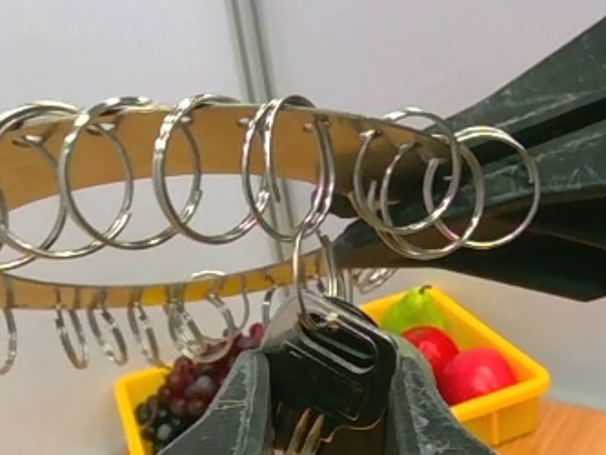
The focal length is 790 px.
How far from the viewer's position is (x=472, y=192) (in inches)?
6.13

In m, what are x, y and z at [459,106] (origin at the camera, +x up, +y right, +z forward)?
(0.121, 0.159, 0.798)

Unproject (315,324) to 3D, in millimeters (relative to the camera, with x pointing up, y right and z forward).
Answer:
(-16, 2, 132)

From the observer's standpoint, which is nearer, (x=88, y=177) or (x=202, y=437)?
(x=202, y=437)

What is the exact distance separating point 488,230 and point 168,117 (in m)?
0.076

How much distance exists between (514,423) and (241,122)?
64.3 centimetres

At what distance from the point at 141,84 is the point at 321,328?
72.8 cm

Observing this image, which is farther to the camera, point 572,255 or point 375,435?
point 572,255

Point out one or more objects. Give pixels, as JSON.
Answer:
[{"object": "keyring", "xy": [122, 126]}]

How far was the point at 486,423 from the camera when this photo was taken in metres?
0.687

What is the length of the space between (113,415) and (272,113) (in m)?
0.756

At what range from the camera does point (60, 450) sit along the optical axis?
77.4 centimetres

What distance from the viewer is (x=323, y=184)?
14.2 cm

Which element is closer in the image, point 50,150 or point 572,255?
point 50,150

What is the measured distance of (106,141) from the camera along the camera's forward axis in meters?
0.120

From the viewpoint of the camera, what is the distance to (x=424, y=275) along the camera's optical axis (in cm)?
90.1

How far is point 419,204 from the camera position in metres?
0.156

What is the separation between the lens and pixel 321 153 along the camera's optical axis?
136mm
